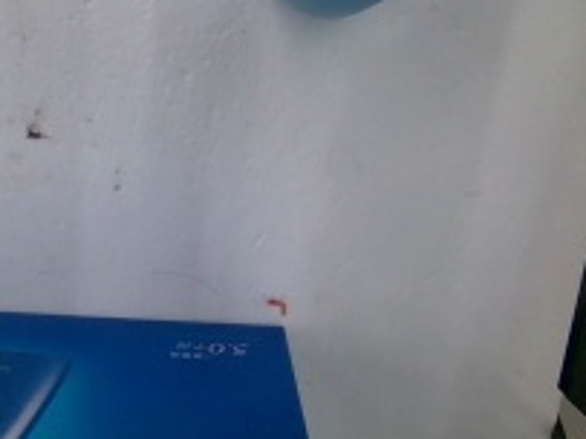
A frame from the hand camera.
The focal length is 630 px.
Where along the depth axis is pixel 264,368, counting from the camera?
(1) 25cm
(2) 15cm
(1) 25cm
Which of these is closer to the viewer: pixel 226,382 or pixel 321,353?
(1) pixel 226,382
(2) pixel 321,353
(1) pixel 226,382
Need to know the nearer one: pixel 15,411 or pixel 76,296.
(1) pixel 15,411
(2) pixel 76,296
(1) pixel 15,411
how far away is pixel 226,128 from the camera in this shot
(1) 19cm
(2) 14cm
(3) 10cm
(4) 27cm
(4) 27cm
